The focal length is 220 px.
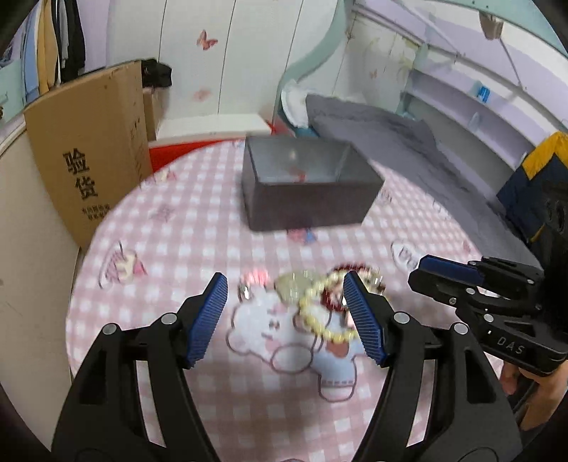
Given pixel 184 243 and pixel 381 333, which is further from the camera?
pixel 184 243

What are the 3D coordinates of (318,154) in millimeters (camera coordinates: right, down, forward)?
(44, -85, 280)

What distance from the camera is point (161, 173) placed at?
0.263 metres

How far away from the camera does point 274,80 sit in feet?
3.920

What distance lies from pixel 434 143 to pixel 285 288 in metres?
1.758

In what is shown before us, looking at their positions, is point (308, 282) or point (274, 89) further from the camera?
point (274, 89)

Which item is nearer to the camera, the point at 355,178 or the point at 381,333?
the point at 381,333

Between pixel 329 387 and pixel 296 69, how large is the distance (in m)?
1.485

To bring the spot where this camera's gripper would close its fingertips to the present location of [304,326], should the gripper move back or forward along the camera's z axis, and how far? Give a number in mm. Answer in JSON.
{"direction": "forward", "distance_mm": 33}

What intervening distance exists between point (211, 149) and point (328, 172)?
0.185 metres

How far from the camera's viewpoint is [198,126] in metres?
1.067

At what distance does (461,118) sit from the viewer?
1066mm

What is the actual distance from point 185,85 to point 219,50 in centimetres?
28.3

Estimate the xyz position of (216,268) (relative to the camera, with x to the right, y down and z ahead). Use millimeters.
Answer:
(-62, 44, 187)

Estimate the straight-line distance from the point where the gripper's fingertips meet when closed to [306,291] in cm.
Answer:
6.7

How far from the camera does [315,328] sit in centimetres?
16.2

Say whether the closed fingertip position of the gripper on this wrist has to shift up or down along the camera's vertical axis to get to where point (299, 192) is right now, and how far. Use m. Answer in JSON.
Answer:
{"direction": "up", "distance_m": 0.058}

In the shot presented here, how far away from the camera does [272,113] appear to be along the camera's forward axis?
1.375 meters

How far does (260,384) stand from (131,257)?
0.527 feet

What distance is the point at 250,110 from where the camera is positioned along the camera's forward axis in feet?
4.284

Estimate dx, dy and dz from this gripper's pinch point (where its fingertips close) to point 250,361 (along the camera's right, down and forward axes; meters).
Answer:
(-0.025, 0.070, 0.005)

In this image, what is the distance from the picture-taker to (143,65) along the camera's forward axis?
0.636 metres

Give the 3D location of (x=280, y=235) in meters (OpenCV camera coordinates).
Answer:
(-0.005, 0.017, 0.228)

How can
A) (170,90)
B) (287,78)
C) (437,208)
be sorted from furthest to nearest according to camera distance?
(287,78) → (170,90) → (437,208)

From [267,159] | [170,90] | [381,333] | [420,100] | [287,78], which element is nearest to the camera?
[381,333]

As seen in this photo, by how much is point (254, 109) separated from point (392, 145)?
887mm

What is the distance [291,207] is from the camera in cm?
20.8
